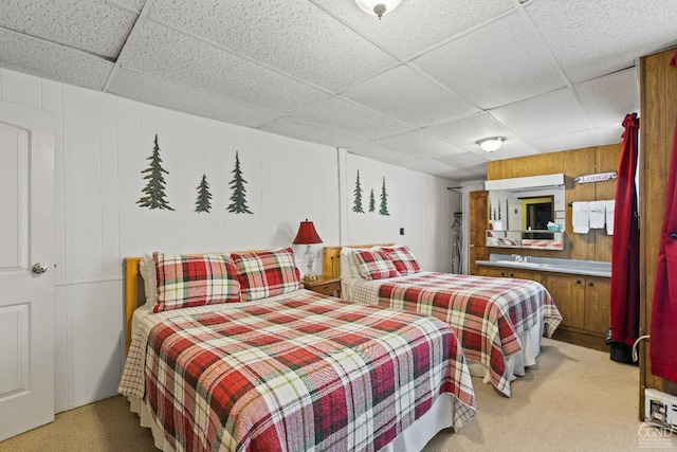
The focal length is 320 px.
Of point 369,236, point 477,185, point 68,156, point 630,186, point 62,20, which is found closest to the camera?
point 62,20

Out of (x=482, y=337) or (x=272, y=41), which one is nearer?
(x=272, y=41)

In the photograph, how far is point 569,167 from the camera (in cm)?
411

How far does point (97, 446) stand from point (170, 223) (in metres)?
1.60

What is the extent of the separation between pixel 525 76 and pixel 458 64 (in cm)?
56

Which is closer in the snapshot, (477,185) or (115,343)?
(115,343)

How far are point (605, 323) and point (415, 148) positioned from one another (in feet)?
9.36

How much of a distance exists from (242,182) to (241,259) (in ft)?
2.89

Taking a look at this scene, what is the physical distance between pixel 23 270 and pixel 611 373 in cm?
464

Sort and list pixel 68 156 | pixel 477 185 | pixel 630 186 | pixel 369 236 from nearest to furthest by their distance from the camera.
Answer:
pixel 68 156 < pixel 630 186 < pixel 369 236 < pixel 477 185

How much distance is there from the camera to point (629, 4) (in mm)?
1517

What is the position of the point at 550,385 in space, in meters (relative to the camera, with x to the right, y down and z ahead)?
(1.74, 1.31, 2.62)

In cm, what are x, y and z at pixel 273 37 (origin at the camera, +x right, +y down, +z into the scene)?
(-36, -104, 177)

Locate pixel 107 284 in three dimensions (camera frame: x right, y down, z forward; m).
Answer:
(-1.78, 0.45, 2.46)

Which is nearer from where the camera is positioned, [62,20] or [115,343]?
[62,20]

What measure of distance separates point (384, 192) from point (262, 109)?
2.64 m

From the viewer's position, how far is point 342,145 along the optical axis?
406cm

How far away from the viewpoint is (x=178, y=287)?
2316 mm

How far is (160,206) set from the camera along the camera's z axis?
108 inches

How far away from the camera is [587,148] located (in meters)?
3.98

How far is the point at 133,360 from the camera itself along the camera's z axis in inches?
79.7

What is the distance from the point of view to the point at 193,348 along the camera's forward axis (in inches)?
61.0

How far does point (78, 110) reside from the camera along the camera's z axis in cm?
236
